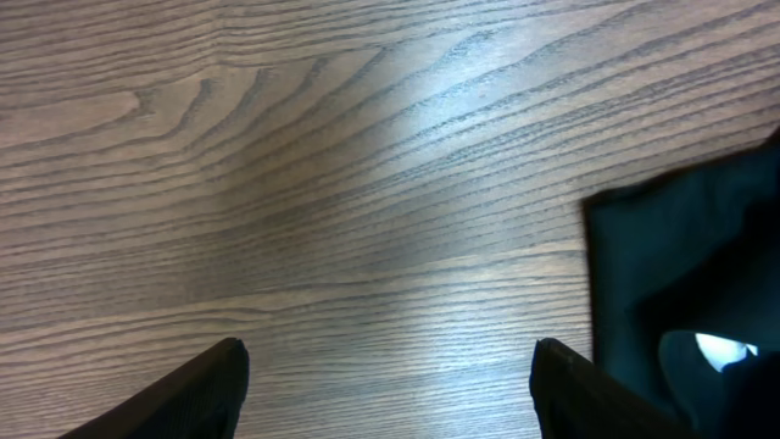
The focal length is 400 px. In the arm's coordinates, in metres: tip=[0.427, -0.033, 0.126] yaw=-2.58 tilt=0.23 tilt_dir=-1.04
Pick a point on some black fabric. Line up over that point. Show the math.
Black fabric: pixel (684, 229)
Where the gripper would land: (388, 228)
Gap right in the image ≈ 0.168 m
Gap up in the image ≈ 0.001 m
Image right, in the arm's axes = (cos(yaw), sin(yaw)) = (cos(-2.58), sin(-2.58)) = (-0.846, -0.533)
Image up, in the arm's axes = (-sin(yaw), cos(yaw)) = (0.533, -0.846)
Move = gap right * image right + gap up * image up = 0.168 * (-0.846, -0.533) + 0.001 * (0.533, -0.846) = (-0.142, -0.090) m
Goal = tip + move = (0.427, -0.033) + (-0.142, -0.090) = (0.285, -0.123) m
Length of the move = sqrt((-0.142)^2 + (-0.090)^2) = 0.168 m
Lined up already (within 0.02 m)? 0.168 >= 0.02, so no
